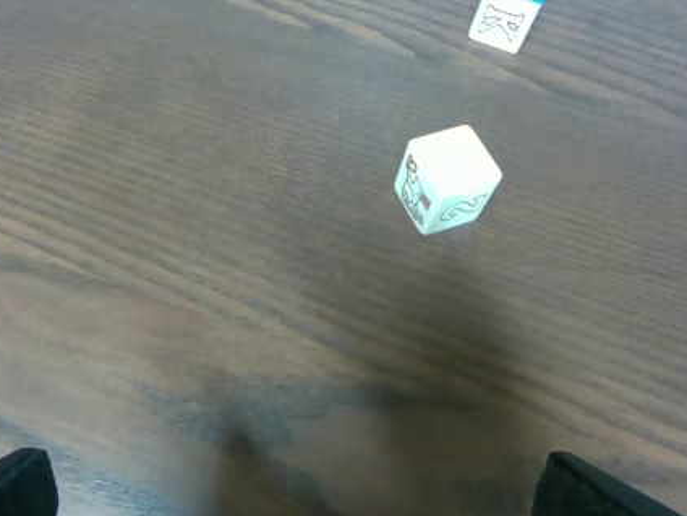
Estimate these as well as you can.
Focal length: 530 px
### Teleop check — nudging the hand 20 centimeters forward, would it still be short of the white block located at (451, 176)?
Nope

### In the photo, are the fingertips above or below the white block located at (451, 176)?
Below

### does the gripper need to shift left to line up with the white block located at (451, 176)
Nope

